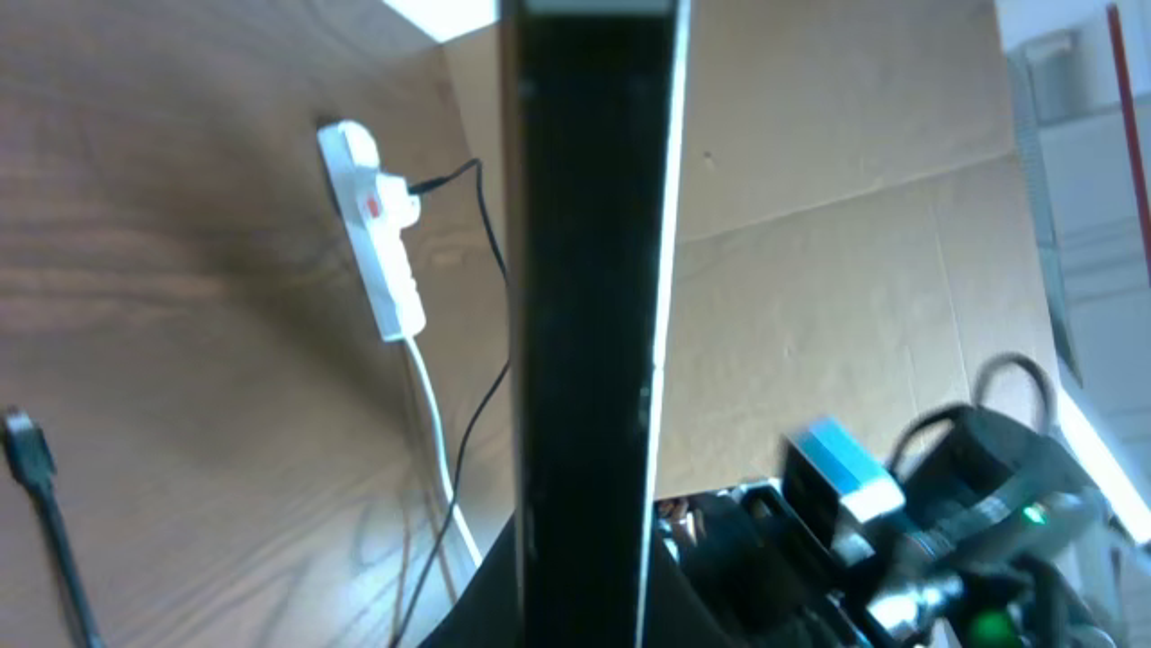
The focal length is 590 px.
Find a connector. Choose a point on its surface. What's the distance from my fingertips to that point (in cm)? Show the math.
Where the fingertips would meet: pixel (574, 532), depth ≈ 9.5 cm
Connector: pixel (378, 206), depth ≈ 51.8 cm
Forward = object depth - fingertip depth = 51.8 - 9.5 = 42.3 cm
Right of the fingertips ≈ -17.8 cm
Down from the fingertips ≈ -13.9 cm
Straight-line distance = sqrt(forward^2 + right^2 + down^2) = sqrt(42.3^2 + (-17.8)^2 + (-13.9)^2) = 48.0 cm
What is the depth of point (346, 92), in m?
0.606
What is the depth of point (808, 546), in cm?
26.7
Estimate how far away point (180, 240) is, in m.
0.357
